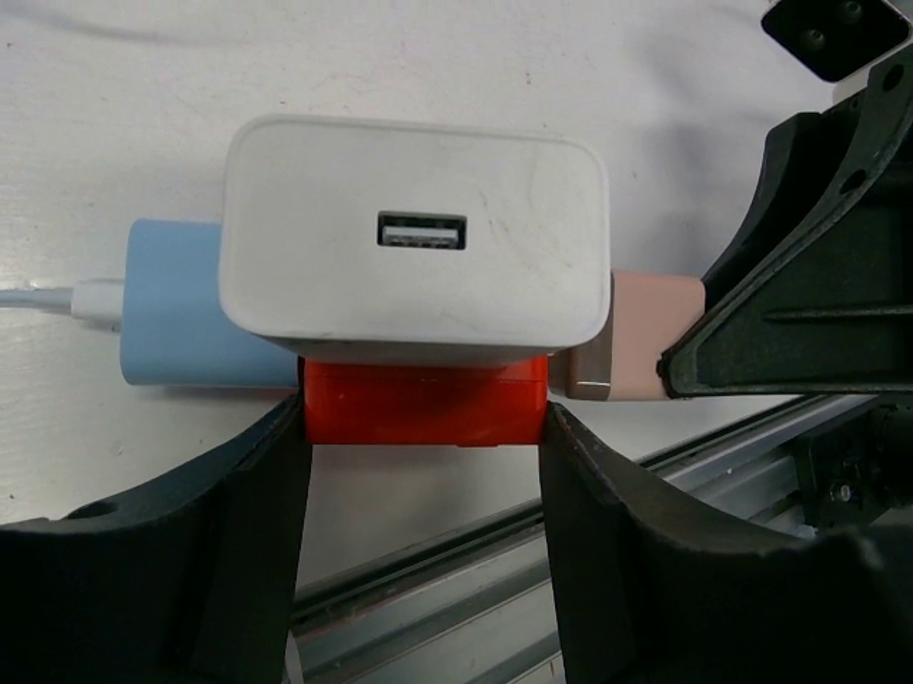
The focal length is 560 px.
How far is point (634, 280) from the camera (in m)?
0.172
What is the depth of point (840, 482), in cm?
33.3
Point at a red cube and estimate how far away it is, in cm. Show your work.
Position in the image: (422, 403)
Endpoints: (306, 404), (545, 401)
Size in pixels = √((545 − 306)² + (404 − 401)²) = 239 px
Physical size ≈ 5.7 cm
Distance = focal length × physical size / size in pixels = 560 × 5.7 / 239 = 13.4 cm
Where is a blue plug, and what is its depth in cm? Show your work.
Position in the image: (171, 305)
Endpoints: (208, 386), (211, 225)
Size in pixels = √((211 − 208)² + (386 − 225)²) = 161 px
Physical size ≈ 3.9 cm
Distance = focal length × physical size / size in pixels = 560 × 3.9 / 161 = 13.6 cm
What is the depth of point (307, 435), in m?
0.126
